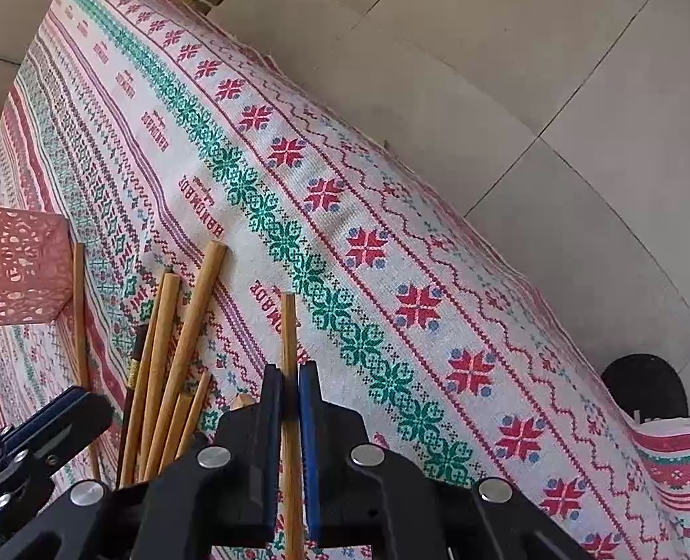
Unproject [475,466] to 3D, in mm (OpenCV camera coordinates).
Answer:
(46, 62, 123)

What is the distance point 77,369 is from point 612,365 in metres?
0.477

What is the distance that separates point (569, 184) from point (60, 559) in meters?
0.471

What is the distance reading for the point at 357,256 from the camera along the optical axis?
0.148m

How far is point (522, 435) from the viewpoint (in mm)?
117

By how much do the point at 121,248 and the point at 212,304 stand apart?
89mm

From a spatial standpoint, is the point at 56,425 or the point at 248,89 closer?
the point at 56,425

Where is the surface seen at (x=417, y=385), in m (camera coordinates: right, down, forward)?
(0.025, 0.036, 0.135)

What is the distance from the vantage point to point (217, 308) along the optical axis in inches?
7.14

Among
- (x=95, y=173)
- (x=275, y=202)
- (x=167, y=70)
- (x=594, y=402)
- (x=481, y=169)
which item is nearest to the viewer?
(x=594, y=402)

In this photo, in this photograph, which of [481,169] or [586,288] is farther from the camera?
[481,169]

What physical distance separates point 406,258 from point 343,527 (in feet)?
0.314

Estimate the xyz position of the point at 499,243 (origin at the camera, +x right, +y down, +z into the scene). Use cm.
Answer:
(17.0, -3.9, 42.2)

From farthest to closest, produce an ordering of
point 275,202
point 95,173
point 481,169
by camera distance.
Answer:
point 481,169
point 95,173
point 275,202

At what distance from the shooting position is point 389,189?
0.158m

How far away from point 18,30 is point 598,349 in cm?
123.0

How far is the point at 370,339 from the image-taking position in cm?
14.4

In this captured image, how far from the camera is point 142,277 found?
0.202 metres

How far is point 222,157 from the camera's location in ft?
0.582

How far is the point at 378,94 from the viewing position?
0.484m

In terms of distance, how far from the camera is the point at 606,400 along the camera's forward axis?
131 millimetres

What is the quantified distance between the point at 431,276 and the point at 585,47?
1.430 ft

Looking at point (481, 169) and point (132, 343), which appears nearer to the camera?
point (132, 343)
